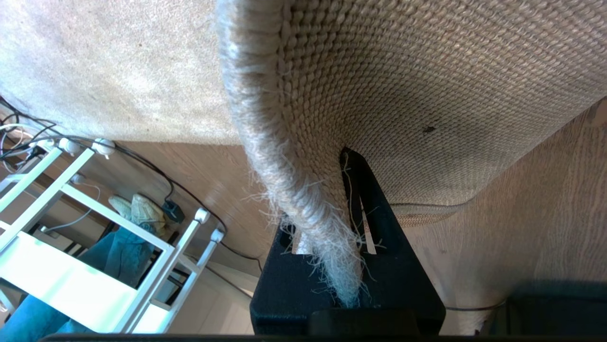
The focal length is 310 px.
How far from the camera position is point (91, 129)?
0.807m

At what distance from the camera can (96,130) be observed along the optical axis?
0.797 metres

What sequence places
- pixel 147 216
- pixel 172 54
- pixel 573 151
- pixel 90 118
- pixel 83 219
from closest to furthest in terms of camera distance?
pixel 573 151 → pixel 172 54 → pixel 90 118 → pixel 147 216 → pixel 83 219

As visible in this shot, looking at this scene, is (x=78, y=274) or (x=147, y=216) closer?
(x=78, y=274)

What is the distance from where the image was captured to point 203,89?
46.1cm

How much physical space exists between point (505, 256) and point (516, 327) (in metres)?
0.196

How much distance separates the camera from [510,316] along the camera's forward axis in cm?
62.5

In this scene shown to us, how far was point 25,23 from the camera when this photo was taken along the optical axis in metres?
0.512

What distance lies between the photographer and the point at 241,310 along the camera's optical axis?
7.604 feet

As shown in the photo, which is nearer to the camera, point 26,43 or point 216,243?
point 26,43

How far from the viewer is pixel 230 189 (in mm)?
785

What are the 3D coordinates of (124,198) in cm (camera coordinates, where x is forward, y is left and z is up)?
(136.3, 79.0, -9.9)

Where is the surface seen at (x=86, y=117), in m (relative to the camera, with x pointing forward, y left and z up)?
(0.754, 0.534, 0.144)

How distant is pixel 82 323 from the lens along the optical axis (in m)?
0.982

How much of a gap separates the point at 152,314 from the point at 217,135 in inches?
28.98

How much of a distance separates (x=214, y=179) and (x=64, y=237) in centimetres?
164.4

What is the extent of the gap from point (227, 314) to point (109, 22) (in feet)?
7.154
